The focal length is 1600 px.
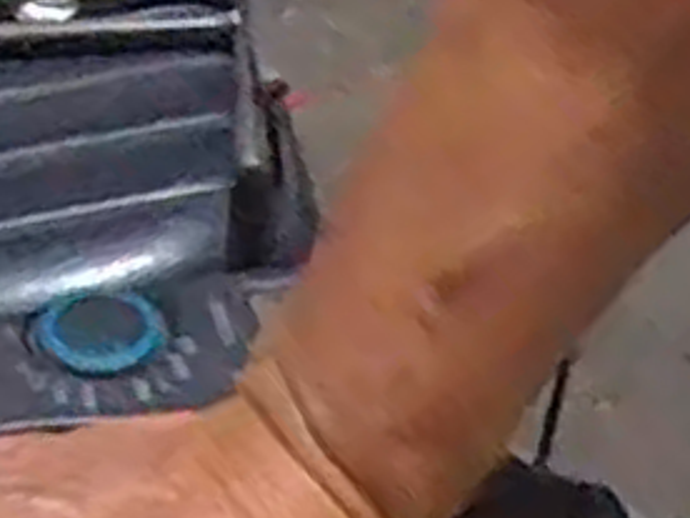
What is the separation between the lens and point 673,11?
263mm

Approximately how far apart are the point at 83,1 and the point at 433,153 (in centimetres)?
23.0

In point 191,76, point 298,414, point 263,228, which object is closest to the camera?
point 298,414

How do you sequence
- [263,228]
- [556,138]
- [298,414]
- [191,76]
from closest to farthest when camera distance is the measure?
[556,138]
[298,414]
[263,228]
[191,76]

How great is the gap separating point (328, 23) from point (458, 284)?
8.48 inches

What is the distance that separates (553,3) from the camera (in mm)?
273

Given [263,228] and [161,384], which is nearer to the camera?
[161,384]

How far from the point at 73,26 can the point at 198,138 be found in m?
0.065

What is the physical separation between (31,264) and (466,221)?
16.8 cm

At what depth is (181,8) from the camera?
48.5cm

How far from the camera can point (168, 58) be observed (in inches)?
18.63

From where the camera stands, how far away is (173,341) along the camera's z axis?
38.1 centimetres

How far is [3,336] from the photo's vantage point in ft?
1.246

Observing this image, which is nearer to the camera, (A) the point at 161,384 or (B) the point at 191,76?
(A) the point at 161,384

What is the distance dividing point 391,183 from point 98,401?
10.4cm

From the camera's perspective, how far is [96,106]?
46.3 cm

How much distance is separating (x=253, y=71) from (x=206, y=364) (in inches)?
4.94

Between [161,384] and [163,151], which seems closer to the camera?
[161,384]

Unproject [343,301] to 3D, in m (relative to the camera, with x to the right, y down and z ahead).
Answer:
(0.000, 0.008, 0.303)

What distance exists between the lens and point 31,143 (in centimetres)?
45.2

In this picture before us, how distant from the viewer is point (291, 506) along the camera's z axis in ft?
1.007

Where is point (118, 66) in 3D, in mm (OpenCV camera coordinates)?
(-67, -57, 473)

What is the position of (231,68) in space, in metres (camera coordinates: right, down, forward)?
(-0.034, -0.056, 0.469)
